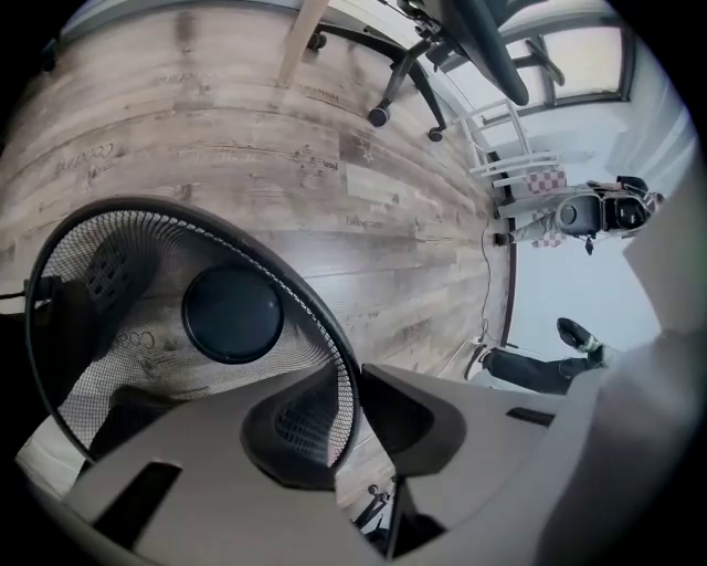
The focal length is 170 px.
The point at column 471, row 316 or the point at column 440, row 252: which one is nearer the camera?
the point at column 440, row 252
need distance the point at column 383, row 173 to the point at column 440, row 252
about 40.2 centimeters
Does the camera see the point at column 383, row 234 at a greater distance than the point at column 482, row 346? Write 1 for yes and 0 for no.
0
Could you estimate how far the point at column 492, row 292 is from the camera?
about 126.2 centimeters
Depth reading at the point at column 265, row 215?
about 29.5 centimeters
